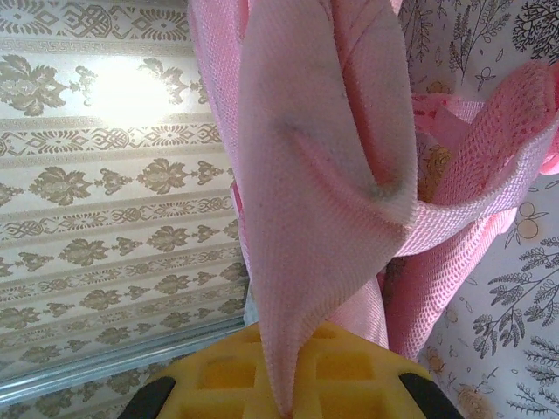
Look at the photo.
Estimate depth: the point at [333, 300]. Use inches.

2.9

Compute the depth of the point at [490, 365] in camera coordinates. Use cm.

22.3

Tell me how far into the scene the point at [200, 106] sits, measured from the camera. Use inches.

18.0

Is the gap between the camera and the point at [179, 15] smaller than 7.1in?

Nope

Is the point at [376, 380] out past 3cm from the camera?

Yep

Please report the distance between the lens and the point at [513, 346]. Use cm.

20.7

